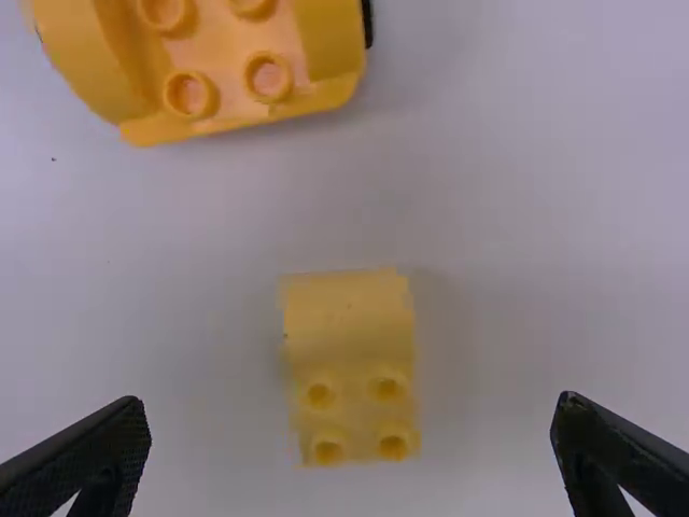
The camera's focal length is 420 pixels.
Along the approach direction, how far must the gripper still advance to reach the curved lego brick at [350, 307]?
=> 1.5 centimeters.
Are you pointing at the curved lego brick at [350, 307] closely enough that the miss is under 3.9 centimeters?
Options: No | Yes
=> Yes
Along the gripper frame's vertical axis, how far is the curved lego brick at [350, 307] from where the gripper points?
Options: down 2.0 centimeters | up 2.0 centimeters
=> up 2.0 centimeters
